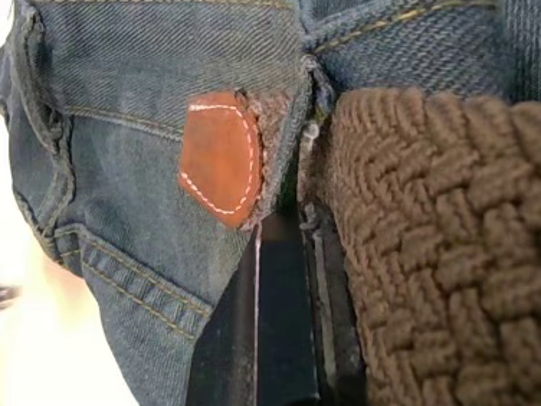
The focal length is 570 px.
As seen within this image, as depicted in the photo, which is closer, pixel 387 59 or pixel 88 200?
pixel 387 59

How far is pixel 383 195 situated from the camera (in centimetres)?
6.3

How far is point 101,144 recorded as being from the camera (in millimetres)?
202

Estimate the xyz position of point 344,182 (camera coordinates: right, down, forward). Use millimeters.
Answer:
(10, -3, 74)

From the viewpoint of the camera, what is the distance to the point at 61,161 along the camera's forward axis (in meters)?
0.227

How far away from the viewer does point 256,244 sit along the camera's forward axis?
3.09 inches

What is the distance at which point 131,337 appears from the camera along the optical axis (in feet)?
0.585

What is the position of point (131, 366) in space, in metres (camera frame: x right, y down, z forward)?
(-0.042, 0.050, 0.178)

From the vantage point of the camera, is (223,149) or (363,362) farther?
(223,149)

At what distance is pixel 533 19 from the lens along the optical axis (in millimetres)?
88

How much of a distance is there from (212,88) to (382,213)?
0.085m

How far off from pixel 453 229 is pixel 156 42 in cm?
11.9

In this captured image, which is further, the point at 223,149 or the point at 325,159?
the point at 223,149

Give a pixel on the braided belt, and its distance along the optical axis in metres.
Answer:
[531,256], 0.053 metres

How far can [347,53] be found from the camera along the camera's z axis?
0.093m

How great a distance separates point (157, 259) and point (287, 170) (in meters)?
0.088

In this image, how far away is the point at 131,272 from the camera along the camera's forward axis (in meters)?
0.183
